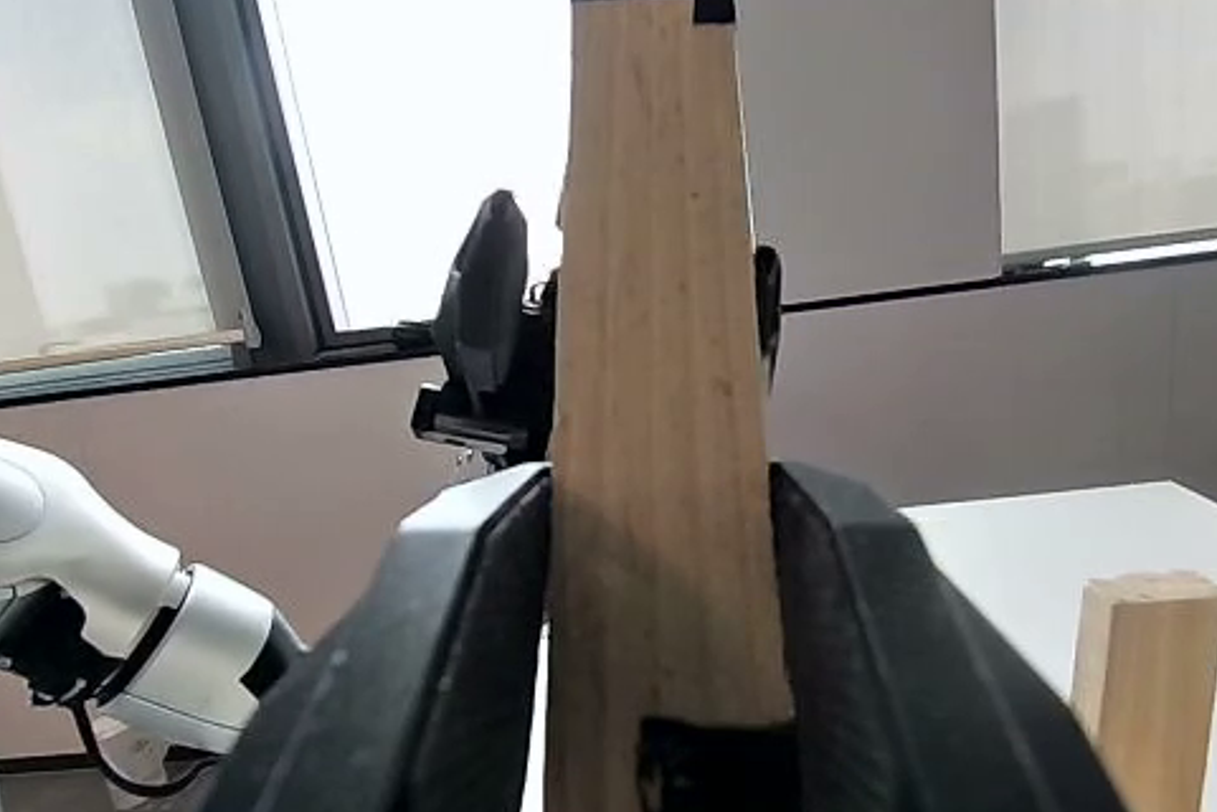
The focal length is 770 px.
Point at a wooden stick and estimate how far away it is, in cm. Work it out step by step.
Location: (652, 422)
Edges: (553, 431), (763, 422)
Apparent size = √((763 - 553)² + (431 - 422)²) = 210 px
Real size ≈ 2.9 cm
Distance from the camera = focal length · real size / apparent size = 770 · 2.9 / 210 = 10.6 cm
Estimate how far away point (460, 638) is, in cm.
6.5
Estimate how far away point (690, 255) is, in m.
0.11
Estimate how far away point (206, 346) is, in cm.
154.6
